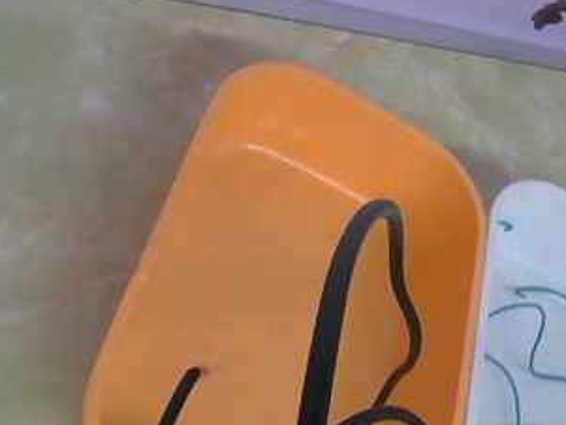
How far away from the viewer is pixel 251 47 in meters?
0.476

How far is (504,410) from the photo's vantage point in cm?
42.8

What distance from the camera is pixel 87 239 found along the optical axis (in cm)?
37.0

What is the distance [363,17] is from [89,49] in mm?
220

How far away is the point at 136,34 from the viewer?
442 millimetres

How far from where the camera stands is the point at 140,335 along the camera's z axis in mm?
354

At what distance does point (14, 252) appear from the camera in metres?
0.352

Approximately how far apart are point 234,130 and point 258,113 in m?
0.017

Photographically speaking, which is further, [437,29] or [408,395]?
[437,29]

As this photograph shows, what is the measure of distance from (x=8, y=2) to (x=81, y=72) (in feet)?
0.183

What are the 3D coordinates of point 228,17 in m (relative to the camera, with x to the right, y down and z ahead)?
(-0.035, -0.125, 0.479)

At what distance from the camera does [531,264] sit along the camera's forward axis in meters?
0.483

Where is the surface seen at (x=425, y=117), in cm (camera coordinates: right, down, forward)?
(10.0, -6.6, 51.8)

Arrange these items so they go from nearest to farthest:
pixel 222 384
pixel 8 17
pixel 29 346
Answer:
pixel 29 346 → pixel 222 384 → pixel 8 17

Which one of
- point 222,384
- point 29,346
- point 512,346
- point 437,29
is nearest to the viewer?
point 29,346

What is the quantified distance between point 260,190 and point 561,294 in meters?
0.219

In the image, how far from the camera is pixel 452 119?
0.529m

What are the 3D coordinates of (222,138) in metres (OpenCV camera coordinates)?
(-0.033, -0.041, 0.412)

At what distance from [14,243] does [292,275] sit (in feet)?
0.478

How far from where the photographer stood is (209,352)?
1.204ft

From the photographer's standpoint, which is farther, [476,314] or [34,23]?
[34,23]

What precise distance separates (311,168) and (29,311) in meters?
0.181

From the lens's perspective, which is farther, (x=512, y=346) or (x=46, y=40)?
(x=512, y=346)
